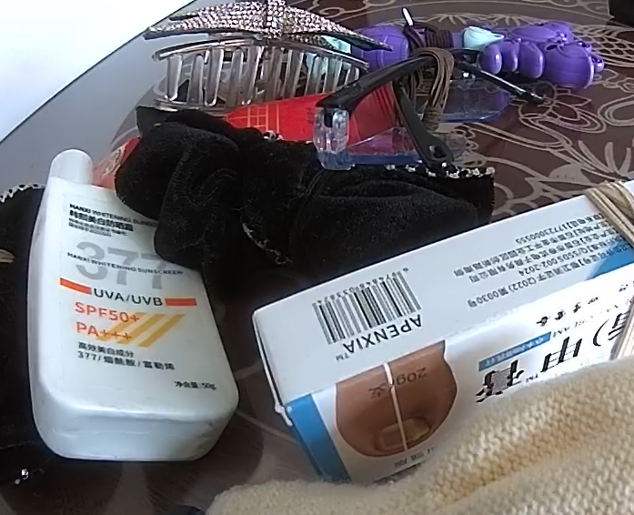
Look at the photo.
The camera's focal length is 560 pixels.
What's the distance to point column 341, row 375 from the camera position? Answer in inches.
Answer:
3.4
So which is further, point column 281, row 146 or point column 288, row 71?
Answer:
point column 288, row 71
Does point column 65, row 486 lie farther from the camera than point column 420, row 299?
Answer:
Yes.
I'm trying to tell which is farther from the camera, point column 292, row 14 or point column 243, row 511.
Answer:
point column 292, row 14
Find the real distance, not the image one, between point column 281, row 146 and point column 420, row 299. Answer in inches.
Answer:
2.4
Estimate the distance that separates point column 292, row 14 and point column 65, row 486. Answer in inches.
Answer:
6.4
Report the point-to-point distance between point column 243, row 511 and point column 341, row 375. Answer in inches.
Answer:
1.1
